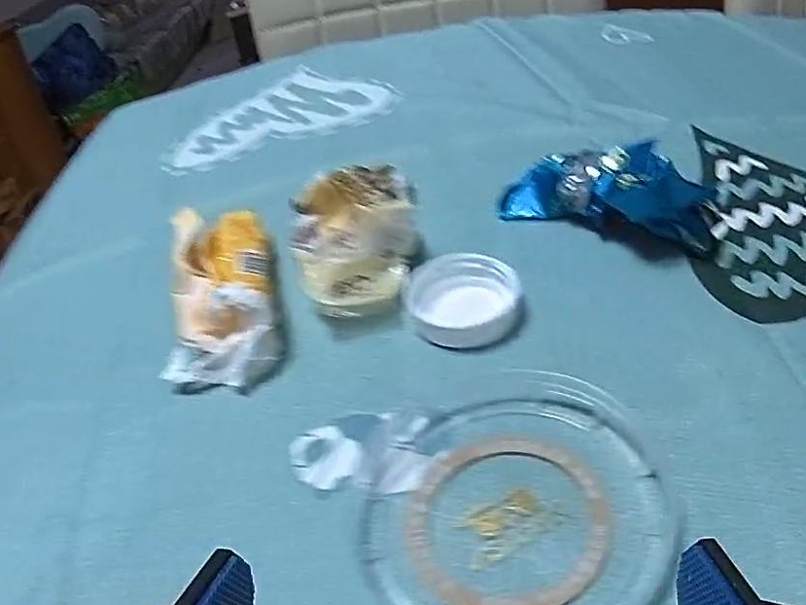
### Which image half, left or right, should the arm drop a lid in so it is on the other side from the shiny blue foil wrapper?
Left

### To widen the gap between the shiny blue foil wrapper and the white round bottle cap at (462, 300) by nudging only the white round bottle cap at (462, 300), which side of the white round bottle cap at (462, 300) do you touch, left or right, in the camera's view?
Right

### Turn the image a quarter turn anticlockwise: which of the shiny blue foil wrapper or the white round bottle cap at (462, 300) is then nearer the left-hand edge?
The shiny blue foil wrapper

